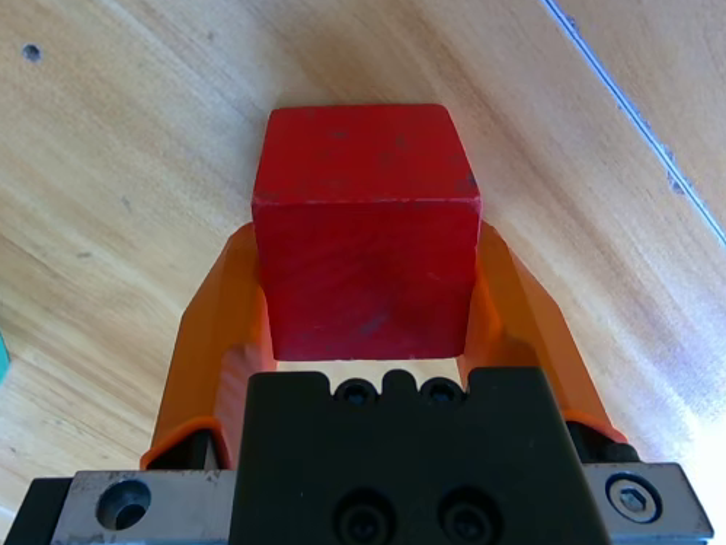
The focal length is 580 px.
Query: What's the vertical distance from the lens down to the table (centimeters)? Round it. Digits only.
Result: 12
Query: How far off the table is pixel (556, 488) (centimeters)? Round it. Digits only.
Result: 9
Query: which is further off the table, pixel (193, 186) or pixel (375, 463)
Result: pixel (375, 463)
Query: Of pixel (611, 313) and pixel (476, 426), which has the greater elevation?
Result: pixel (476, 426)
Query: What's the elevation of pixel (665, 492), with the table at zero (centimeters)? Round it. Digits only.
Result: 8
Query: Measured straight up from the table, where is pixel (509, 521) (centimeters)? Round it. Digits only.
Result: 9
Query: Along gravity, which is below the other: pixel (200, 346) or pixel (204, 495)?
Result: pixel (200, 346)
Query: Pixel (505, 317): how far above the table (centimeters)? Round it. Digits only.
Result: 5
